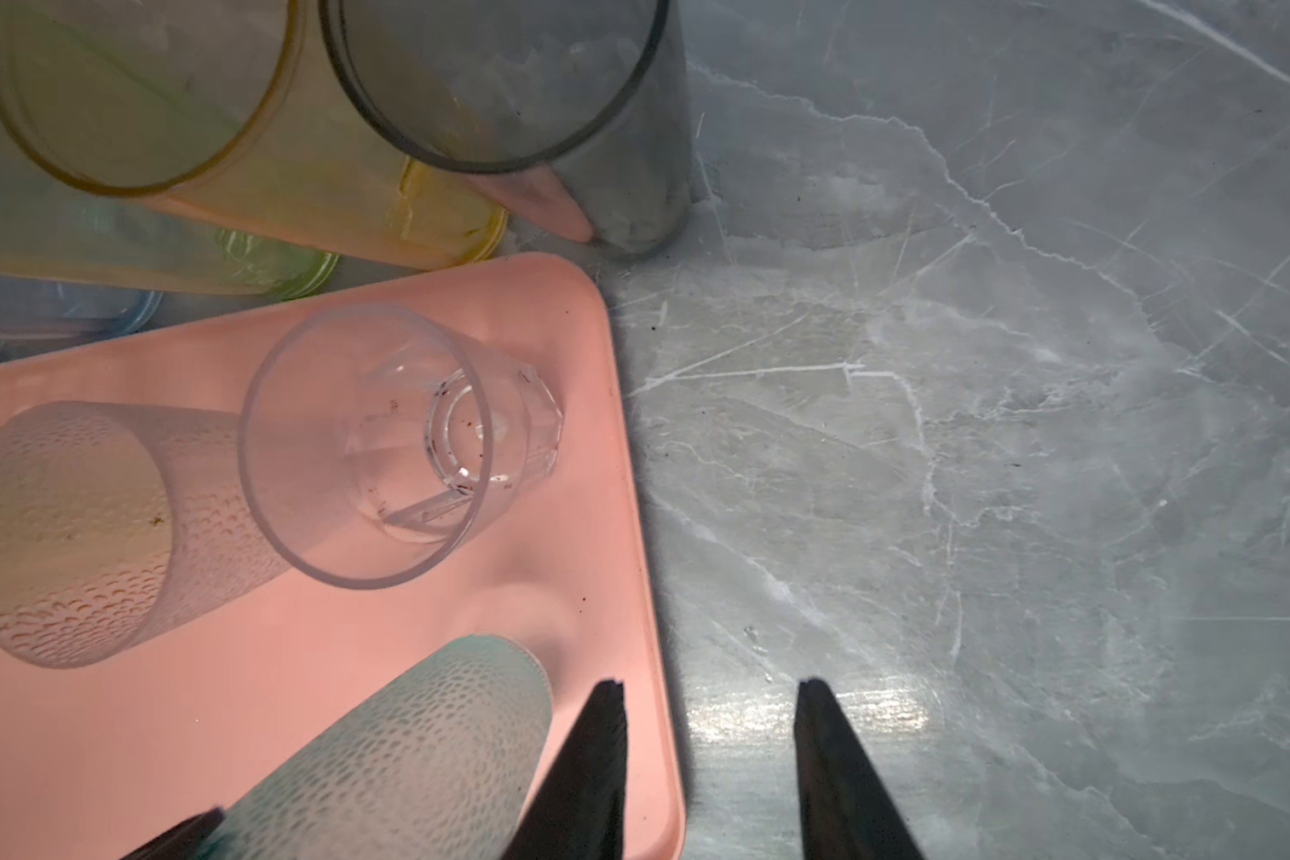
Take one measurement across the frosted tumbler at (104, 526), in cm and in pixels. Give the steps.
True size ~ 7.5 cm
Opposite edges: (56, 403), (149, 638)
Apparent size = sqrt((149 - 56)**2 + (638 - 403)**2) = 253 px
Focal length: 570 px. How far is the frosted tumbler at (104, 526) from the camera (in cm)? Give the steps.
Depth = focal length * true size / apparent size = 570 * 7.5 / 253 = 16.9 cm
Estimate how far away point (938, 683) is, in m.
0.254
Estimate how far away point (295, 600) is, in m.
0.275
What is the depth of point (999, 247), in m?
0.257
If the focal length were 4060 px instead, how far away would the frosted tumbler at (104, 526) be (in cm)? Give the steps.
Depth = focal length * true size / apparent size = 4060 * 7.5 / 253 = 120.4 cm
